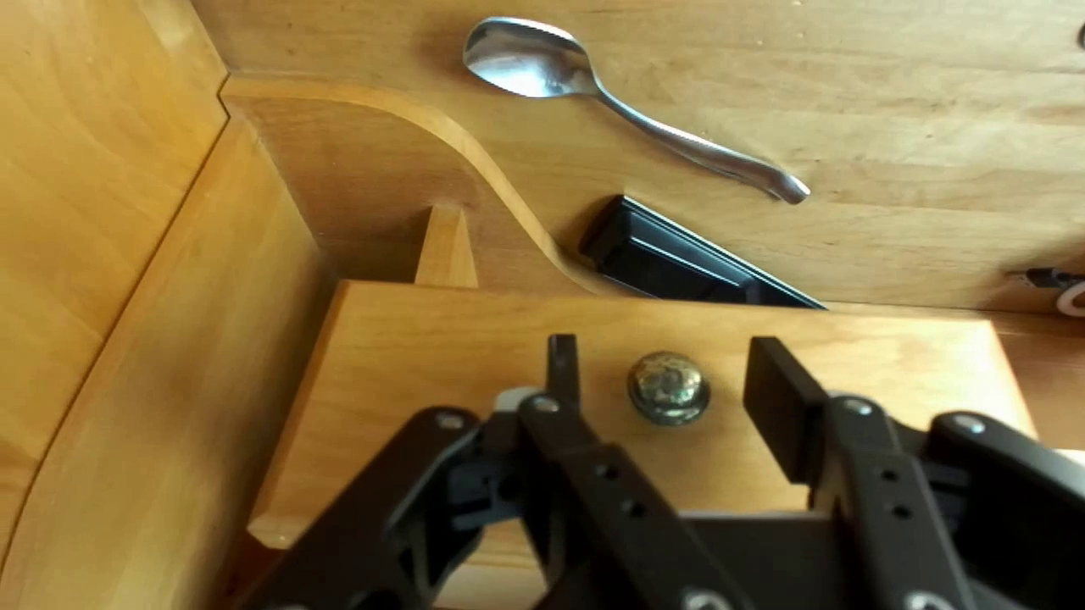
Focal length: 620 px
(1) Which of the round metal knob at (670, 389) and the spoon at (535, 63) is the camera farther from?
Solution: The spoon
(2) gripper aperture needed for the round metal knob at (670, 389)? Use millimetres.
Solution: About 21 mm
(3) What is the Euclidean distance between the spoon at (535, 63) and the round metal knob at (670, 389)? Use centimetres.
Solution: About 18.2 cm
